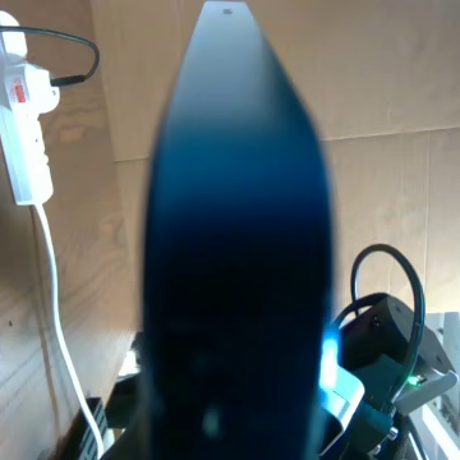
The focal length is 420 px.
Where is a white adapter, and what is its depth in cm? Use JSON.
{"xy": [24, 96], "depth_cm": 42.7}
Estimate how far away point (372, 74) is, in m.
0.80
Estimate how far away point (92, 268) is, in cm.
71.2
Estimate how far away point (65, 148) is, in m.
0.65
